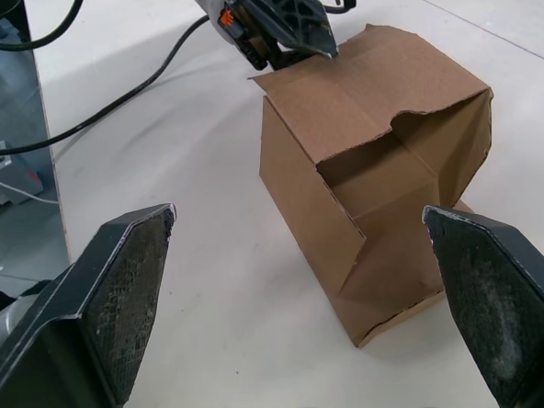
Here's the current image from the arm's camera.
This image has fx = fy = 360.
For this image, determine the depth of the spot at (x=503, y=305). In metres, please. around 0.068 metres
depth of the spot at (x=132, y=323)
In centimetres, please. around 7.4 centimetres
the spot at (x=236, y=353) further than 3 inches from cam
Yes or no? yes
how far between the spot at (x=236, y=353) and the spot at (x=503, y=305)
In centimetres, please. around 15.0 centimetres
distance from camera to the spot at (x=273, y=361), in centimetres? around 18.4 centimetres
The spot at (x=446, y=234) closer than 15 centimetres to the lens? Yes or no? yes
